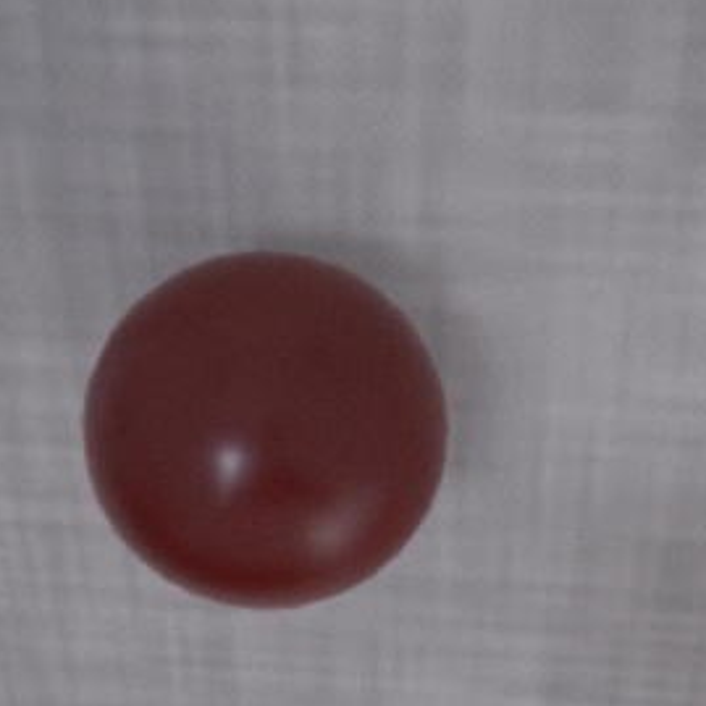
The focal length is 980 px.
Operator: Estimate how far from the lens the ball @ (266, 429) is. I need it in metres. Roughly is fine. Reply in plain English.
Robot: Roughly 0.13 meters from the viewpoint.
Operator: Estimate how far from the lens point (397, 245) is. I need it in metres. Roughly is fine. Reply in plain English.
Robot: Roughly 0.17 meters from the viewpoint.
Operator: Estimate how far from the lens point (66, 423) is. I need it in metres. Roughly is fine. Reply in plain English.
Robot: Roughly 0.20 meters from the viewpoint.
